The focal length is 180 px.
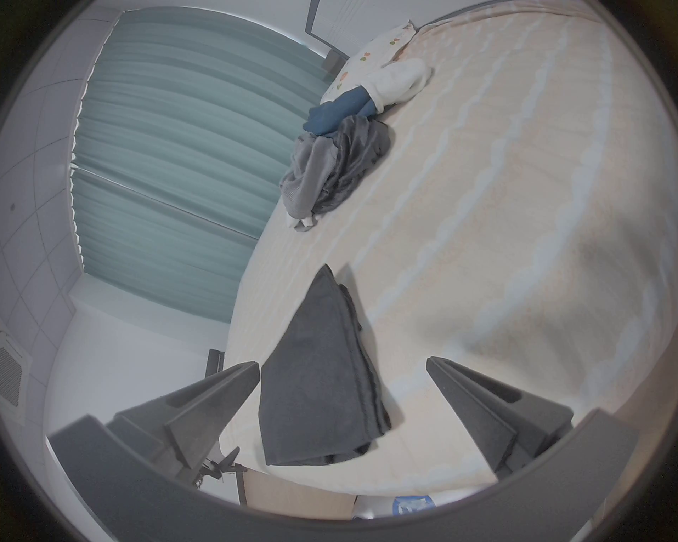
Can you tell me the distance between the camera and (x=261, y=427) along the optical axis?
0.286 metres

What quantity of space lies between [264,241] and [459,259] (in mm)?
1130

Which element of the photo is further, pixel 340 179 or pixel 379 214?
pixel 340 179

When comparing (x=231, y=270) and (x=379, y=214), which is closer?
(x=379, y=214)

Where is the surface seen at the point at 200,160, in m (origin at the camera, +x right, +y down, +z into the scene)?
(-1.163, -0.930, 1.170)

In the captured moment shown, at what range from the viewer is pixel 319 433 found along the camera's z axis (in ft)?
0.536

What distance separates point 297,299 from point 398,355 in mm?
253

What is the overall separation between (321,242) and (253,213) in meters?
1.574

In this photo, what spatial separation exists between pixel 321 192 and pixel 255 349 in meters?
0.484

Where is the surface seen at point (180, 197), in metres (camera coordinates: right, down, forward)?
(-1.473, -0.681, 1.299)

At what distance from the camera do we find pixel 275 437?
0.759ft

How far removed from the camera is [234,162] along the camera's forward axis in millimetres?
1278

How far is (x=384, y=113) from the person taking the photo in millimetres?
321

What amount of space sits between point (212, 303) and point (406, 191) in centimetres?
276.7

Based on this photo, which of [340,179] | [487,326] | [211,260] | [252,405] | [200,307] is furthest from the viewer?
[200,307]

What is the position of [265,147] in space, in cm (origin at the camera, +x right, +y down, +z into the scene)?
(-60.4, -101.0, 127.2)

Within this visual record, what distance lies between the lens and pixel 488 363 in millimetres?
87

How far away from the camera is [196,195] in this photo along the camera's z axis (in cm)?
134.6

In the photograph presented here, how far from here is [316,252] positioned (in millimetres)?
354

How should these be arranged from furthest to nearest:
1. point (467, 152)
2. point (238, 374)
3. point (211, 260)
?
point (211, 260) → point (467, 152) → point (238, 374)

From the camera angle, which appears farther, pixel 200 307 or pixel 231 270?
pixel 200 307

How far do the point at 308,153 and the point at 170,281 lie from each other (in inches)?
101.34

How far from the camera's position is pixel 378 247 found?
21.3 centimetres
